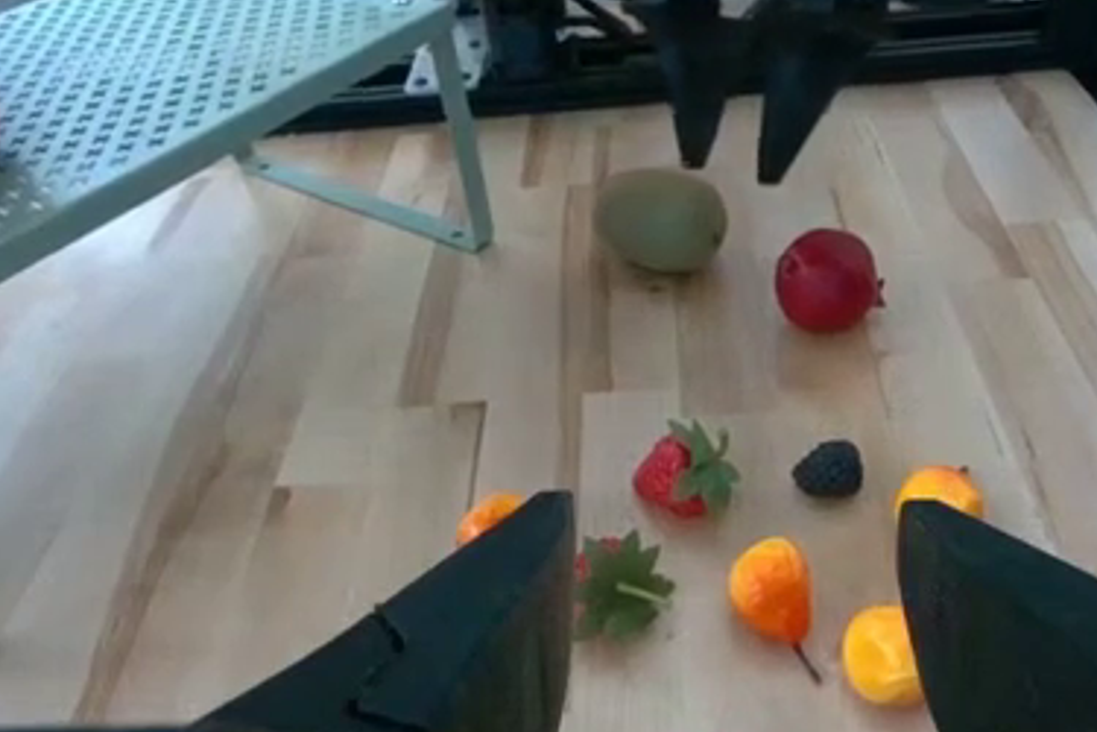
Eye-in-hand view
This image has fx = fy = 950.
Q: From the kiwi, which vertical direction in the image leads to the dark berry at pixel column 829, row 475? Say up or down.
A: Down.
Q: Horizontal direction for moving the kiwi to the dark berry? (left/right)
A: Right.
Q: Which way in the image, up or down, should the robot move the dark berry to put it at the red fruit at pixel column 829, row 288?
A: Up.
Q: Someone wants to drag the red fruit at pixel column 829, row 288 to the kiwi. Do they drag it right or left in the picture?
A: Left.
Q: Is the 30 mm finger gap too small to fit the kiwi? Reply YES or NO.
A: YES.
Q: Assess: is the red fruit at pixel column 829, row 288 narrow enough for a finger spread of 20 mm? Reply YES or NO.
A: NO.
